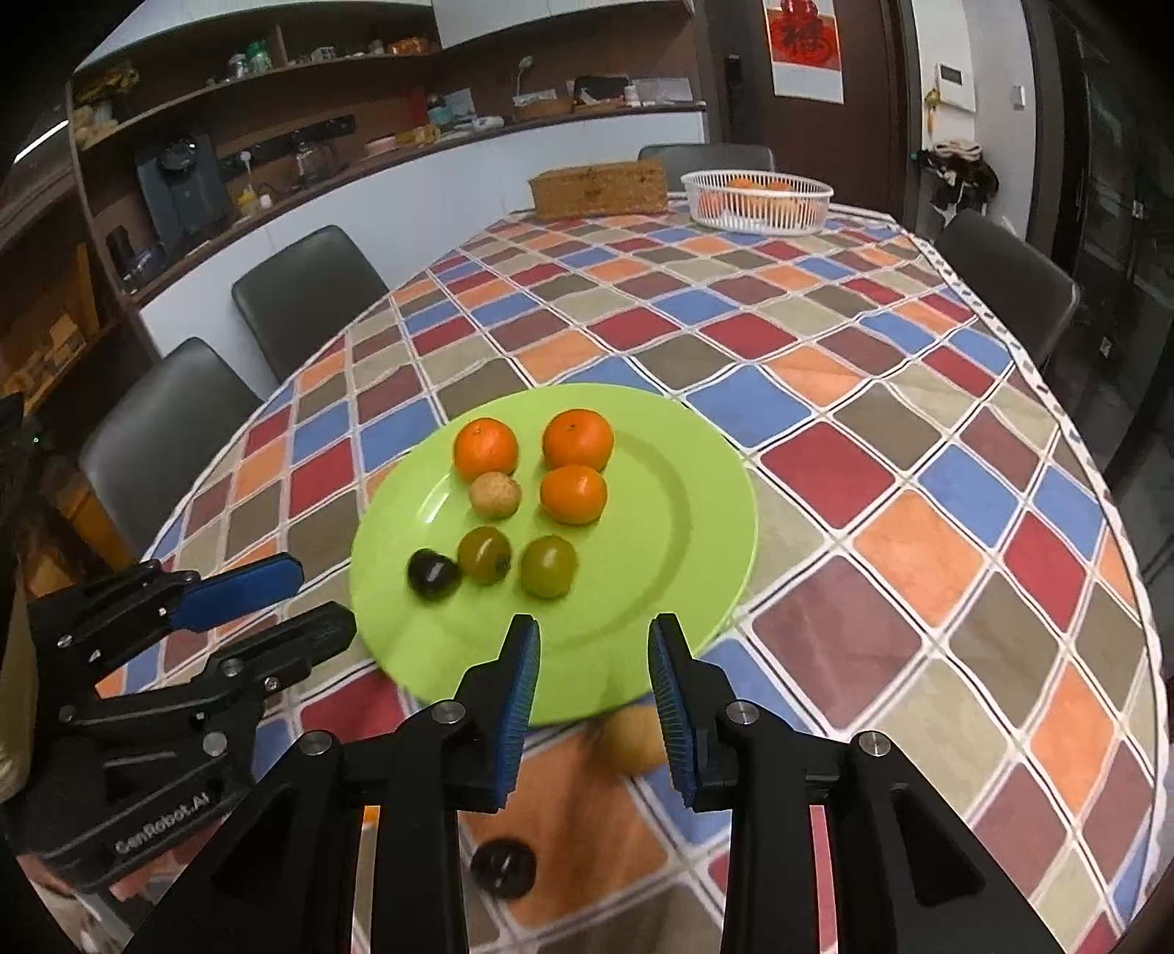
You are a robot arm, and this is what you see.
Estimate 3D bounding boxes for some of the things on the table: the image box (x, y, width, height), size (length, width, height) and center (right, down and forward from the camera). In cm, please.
1. tan round fruit: [469, 472, 52, 48], [2.7, 1.6, 2.8], [-4.7, 1.5, 23.9] cm

